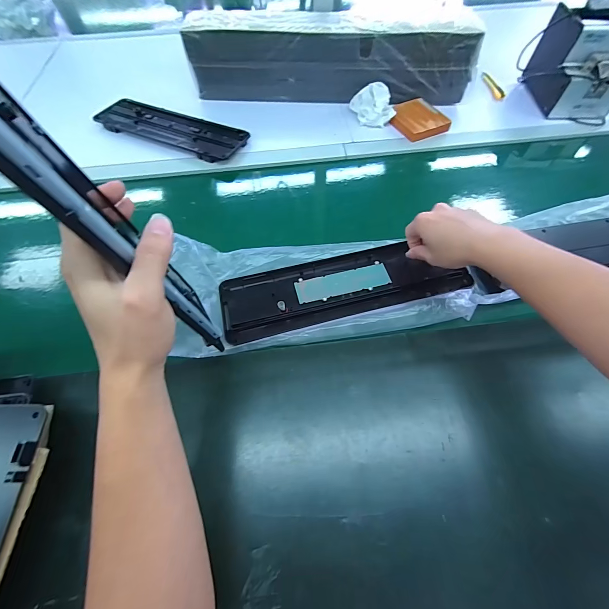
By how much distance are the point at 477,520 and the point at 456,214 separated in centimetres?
33.6

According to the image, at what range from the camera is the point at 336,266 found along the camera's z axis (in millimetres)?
484

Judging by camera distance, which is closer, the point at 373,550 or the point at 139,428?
the point at 139,428

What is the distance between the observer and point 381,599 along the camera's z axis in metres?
0.284

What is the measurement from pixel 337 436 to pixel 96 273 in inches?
11.46

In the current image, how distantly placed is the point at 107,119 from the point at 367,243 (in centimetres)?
64.7

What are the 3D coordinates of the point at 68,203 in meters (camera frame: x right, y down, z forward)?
(-0.121, -0.052, 0.158)

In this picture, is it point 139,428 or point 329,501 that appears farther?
point 329,501

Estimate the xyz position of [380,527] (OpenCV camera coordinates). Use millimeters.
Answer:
(77, 226, 312)

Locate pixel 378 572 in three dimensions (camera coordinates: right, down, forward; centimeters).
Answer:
(7.0, 25.6, 29.3)

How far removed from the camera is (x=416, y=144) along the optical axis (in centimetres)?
65.8

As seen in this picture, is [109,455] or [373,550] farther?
[373,550]

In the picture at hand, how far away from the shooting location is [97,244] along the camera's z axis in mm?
178

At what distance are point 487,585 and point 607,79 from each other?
35.22 inches

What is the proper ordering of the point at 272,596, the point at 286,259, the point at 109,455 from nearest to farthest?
the point at 109,455, the point at 272,596, the point at 286,259

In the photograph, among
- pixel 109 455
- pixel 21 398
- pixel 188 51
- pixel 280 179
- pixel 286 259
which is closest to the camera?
pixel 109 455

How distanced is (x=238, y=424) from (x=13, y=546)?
217mm

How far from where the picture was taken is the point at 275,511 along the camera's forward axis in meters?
0.321

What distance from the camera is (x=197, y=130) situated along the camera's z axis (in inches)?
25.72

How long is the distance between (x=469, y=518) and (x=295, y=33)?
33.27 inches

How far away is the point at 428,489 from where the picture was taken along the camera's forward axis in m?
0.327

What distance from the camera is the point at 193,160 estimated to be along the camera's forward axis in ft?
2.006

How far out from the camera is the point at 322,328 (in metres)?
0.410
